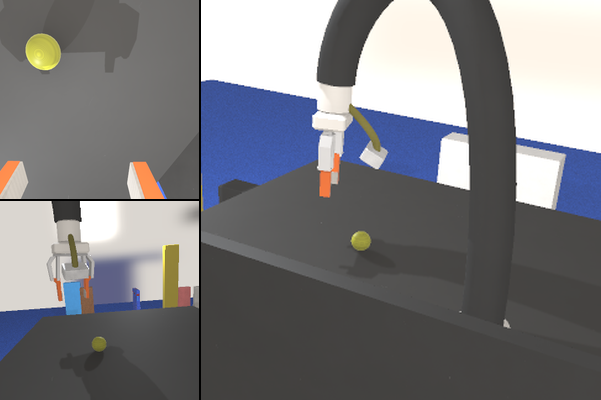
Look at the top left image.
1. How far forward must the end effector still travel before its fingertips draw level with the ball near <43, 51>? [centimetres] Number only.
9.9
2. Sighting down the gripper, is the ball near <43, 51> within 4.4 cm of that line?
No
